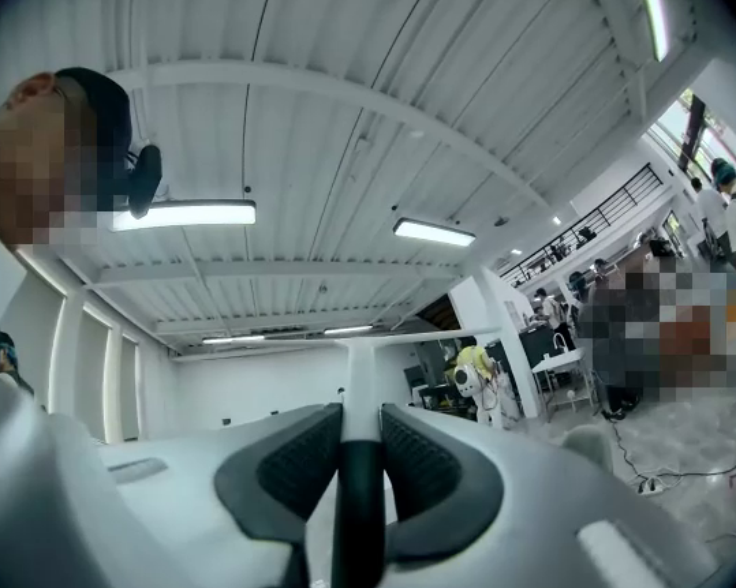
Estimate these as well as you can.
| the spot at column 384, row 360 range from camera (m) | 6.31 |
| the spot at column 459, row 137 range from camera (m) | 1.37 |
| which nearer the spot at column 399, row 135 or the spot at column 406, row 283 | spot at column 399, row 135 |
| more distant of the spot at column 286, row 268 / the spot at column 499, row 340 | spot at column 499, row 340 |
| Distance (the spot at column 286, row 268, the spot at column 406, row 283) (m) | 2.49 |
| depth reading for the spot at column 280, row 355 (m) | 5.12 |
